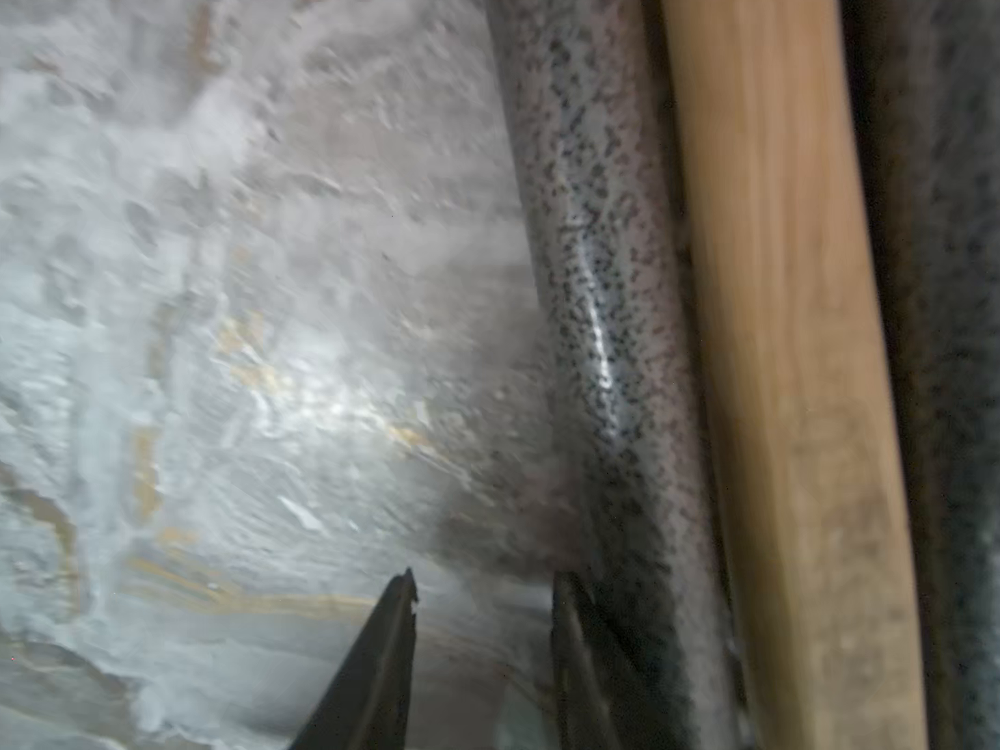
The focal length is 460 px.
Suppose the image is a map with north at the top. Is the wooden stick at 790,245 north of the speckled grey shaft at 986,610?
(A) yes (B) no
A
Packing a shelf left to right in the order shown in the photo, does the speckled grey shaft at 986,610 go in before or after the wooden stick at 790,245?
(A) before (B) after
B
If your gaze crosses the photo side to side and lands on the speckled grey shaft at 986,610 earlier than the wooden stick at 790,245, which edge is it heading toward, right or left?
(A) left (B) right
A
